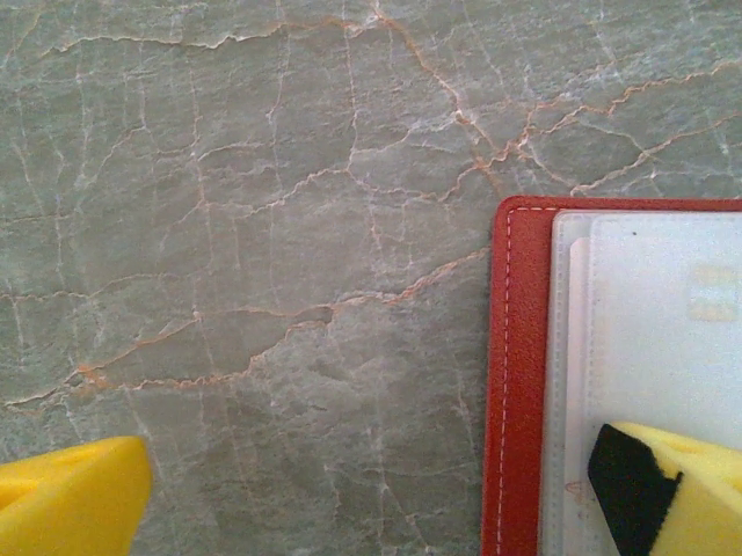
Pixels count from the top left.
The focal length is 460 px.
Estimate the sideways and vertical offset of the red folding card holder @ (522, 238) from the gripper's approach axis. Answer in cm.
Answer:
Right: 3.6 centimeters, up: 3.4 centimeters
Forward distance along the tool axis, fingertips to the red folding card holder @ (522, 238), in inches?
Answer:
About 1.3 inches
